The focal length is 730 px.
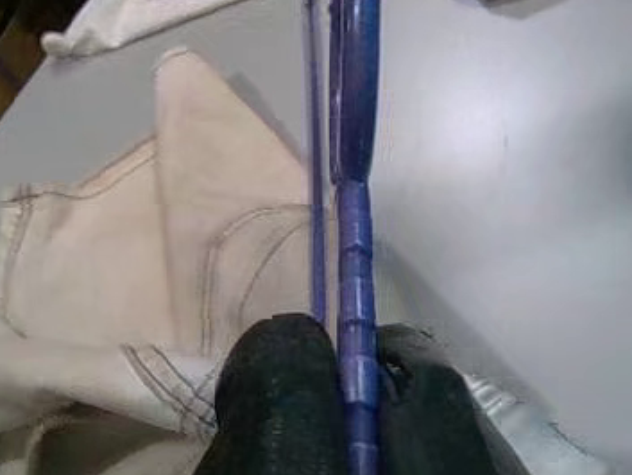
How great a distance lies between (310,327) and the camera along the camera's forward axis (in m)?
0.089

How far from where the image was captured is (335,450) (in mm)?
67

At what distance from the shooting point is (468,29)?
1.511 feet

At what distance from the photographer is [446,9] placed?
485mm

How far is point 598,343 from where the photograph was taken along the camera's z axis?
0.974ft

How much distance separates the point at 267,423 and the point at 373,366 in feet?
0.054

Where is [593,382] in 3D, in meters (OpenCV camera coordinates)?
(0.107, 0.057, 0.287)

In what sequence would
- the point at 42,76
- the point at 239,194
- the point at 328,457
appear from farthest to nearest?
the point at 42,76
the point at 239,194
the point at 328,457

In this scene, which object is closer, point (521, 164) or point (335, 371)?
point (335, 371)

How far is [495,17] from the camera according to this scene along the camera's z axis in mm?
456

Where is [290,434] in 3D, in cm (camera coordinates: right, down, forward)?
(-0.2, 1.8, 6.8)

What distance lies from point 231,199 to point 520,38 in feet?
0.616

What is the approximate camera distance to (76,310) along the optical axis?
1.469ft

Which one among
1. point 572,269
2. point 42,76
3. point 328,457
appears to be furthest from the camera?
point 42,76

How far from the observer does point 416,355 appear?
83 millimetres

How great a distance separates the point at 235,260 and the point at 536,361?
0.161 m

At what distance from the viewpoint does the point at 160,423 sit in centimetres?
22.7

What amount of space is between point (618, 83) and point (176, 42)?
0.393 meters

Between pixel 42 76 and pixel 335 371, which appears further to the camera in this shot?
pixel 42 76

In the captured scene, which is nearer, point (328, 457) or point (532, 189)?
point (328, 457)

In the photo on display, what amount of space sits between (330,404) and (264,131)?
1.307 feet

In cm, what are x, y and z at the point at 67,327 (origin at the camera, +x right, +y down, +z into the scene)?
(-15.3, 5.5, 44.1)

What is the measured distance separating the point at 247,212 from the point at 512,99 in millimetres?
154
